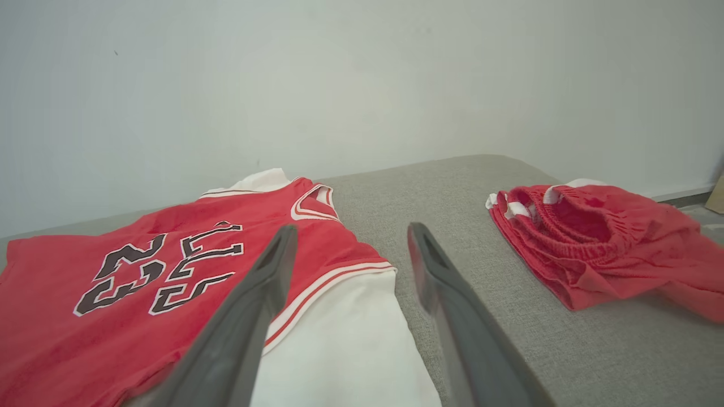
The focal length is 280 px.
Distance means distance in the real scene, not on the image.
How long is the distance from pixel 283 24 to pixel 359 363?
57.2cm

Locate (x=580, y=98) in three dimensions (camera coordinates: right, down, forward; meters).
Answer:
(0.496, -0.287, 0.611)

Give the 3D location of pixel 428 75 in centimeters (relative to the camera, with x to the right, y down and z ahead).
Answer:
(13.4, -30.3, 55.8)

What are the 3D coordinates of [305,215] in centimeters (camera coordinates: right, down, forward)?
(-6.2, -1.0, 29.7)

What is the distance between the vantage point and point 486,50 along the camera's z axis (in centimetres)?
54.6

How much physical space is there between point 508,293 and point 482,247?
0.178 feet

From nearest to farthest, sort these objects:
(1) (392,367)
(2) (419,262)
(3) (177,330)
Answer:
(2) (419,262)
(1) (392,367)
(3) (177,330)

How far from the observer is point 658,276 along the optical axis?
18.1 centimetres

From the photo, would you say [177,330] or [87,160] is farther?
[87,160]

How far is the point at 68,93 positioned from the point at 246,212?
0.51 meters

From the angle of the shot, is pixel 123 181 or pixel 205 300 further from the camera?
pixel 123 181

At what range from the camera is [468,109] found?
1.962 feet

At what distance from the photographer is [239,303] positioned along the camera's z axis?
74mm

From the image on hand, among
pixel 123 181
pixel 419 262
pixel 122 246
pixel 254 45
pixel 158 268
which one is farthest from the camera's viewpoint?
pixel 123 181

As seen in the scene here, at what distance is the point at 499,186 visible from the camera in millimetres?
362

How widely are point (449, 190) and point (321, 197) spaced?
0.565ft

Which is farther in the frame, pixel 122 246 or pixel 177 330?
pixel 122 246

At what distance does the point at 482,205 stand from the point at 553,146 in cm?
49.9

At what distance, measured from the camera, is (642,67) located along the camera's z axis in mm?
592

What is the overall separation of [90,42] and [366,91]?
0.52 m

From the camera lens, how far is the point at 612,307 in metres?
0.20

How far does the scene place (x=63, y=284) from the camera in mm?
272

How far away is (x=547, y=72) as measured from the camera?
57.8 centimetres
